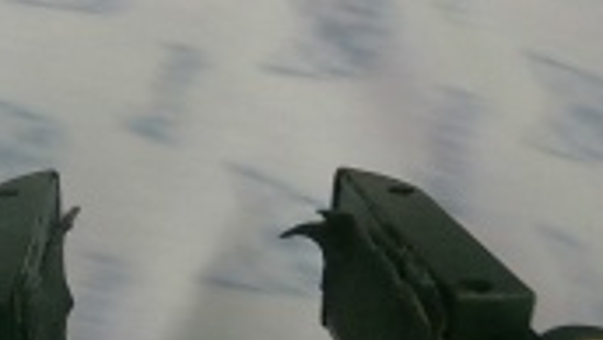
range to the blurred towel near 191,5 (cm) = 22
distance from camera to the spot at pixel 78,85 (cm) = 20
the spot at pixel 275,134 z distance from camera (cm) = 20
